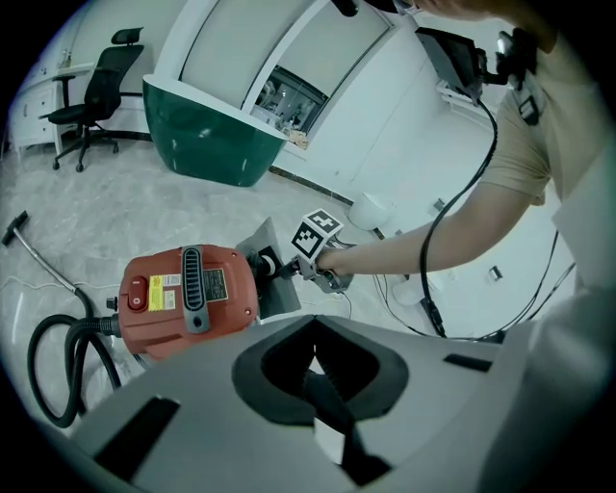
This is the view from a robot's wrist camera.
- Distance from point [247, 226] to point [322, 163] in centimetres? Just the number.
= 146.0
- Looking at this photo, is point [322, 163] farther from the camera than point [408, 251]? Return a boolean.
= true
- Taking point [208, 174] as the reference, how far behind it is point [347, 231] in depth in centimetres? Just the number.
= 83.8
- Give the depth of point [365, 320] relative to the camera. Report lengths in centimetres. Just the number.
= 96.8
- From where the camera stands, is point [363, 148] or point [247, 226] closer?
= point [247, 226]
- how far is it point [408, 251] to point [347, 231]
Report lengths in centimetres. Just the number.
= 159.2
- How long would a straight line from point [208, 174] to point [365, 320] be in centimetres? Just the number.
= 163.9
